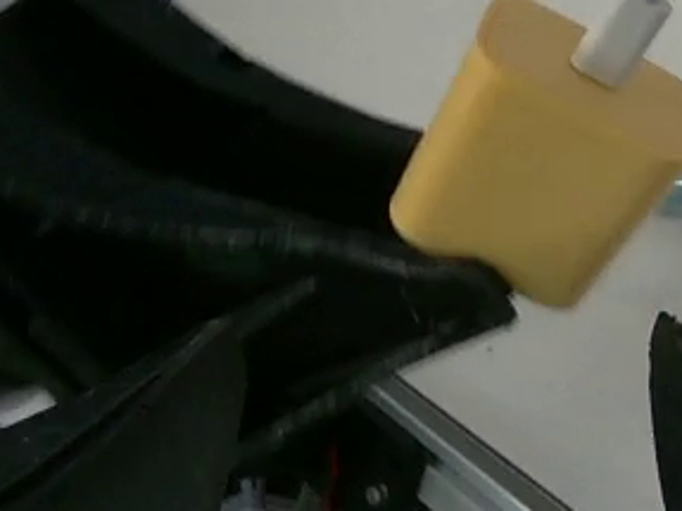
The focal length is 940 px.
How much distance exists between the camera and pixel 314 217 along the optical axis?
0.712ft

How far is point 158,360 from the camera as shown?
12.8cm

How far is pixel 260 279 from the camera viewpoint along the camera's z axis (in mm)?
187

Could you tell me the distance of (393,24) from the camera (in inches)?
21.28

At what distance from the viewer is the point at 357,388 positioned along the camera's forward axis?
0.194m

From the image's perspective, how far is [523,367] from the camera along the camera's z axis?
1.519 feet

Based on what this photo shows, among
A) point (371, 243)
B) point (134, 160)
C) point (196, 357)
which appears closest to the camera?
point (196, 357)

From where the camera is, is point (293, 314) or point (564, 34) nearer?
point (564, 34)

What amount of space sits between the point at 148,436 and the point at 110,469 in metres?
0.011

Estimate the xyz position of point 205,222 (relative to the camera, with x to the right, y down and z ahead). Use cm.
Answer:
(-2.5, -0.6, 18.2)

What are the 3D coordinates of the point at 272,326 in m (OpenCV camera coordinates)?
(-0.013, 0.014, 0.194)

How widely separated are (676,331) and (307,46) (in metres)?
0.503

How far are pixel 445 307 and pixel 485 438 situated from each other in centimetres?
32.6

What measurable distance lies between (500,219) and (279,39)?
1.619 feet

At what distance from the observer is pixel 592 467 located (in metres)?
0.430

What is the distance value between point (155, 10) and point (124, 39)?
12 mm

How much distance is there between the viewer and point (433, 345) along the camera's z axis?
0.183 metres

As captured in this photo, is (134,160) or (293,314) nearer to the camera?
(293,314)

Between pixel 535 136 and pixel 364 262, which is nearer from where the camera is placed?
pixel 535 136

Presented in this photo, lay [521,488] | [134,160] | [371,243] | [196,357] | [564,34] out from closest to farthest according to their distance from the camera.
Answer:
[196,357], [564,34], [371,243], [134,160], [521,488]

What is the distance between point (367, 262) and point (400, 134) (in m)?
0.038

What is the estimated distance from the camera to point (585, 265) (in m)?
0.164

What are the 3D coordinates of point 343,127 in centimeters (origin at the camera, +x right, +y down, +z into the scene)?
(0.1, -2.8, 20.4)
